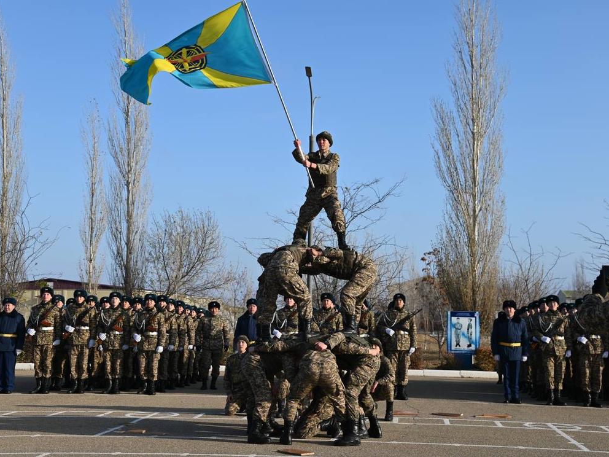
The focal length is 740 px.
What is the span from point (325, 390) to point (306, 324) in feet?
3.21

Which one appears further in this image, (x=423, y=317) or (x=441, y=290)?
(x=423, y=317)

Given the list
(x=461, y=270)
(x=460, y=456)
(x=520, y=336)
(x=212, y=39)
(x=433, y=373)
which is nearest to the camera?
(x=460, y=456)

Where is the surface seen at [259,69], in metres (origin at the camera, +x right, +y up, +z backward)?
(-0.64, 2.28, -10.62)

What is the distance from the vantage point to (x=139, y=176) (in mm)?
31065

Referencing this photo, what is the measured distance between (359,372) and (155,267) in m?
24.1

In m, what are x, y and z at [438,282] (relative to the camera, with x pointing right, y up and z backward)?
(5.48, -2.20, -30.26)

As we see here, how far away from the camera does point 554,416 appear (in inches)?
500

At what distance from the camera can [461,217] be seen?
90.7 feet

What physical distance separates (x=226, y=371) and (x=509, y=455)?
5079 millimetres

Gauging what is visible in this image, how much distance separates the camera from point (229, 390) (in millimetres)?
11878

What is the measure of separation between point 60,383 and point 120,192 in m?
15.6

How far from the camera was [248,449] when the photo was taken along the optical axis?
879 centimetres

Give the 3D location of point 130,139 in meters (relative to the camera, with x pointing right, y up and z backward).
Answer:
(-7.24, 3.71, -30.72)

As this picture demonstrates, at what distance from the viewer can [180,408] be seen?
42.7ft

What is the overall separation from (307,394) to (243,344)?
2672mm

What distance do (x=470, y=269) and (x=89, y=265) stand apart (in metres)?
18.1

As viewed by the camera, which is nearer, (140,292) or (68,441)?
(68,441)

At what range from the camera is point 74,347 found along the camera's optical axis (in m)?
15.8

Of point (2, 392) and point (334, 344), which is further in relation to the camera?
point (2, 392)

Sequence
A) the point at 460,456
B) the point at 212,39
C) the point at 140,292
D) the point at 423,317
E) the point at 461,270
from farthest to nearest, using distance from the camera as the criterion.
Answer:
the point at 423,317
the point at 140,292
the point at 461,270
the point at 212,39
the point at 460,456

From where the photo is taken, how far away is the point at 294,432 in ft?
32.0

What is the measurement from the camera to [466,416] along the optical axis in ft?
40.7
